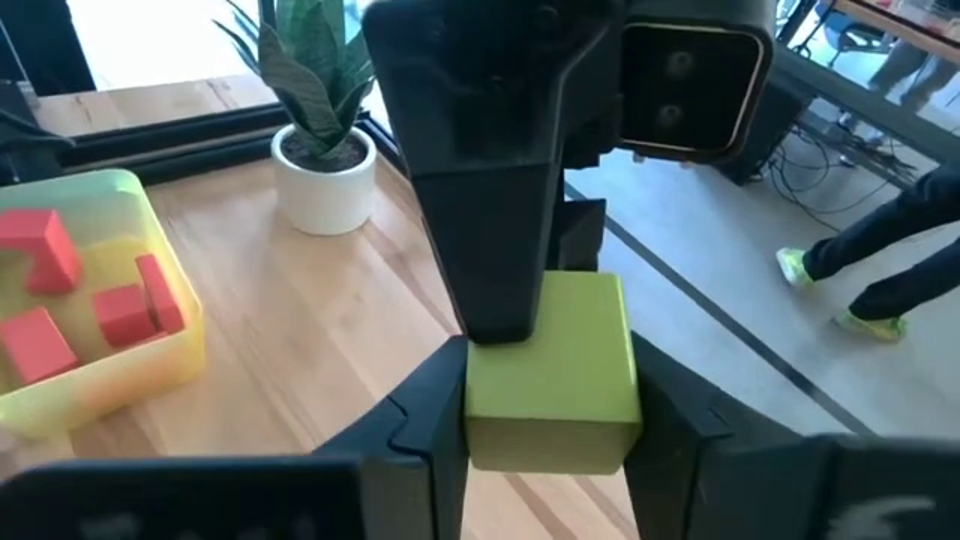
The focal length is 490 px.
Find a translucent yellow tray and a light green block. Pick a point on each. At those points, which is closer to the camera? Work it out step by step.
Translucent yellow tray: at (98, 200), depth ≈ 39.4 cm
Light green block: at (551, 407), depth ≈ 8.3 cm
Depths: 8.3 < 39.4
Closer to the camera: light green block
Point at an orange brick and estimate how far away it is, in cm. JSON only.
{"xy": [122, 309], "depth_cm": 35.0}
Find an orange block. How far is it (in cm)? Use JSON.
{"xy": [35, 234], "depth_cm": 34.1}
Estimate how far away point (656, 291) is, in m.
1.88
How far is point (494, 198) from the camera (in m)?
0.10
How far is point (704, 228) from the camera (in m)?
2.27
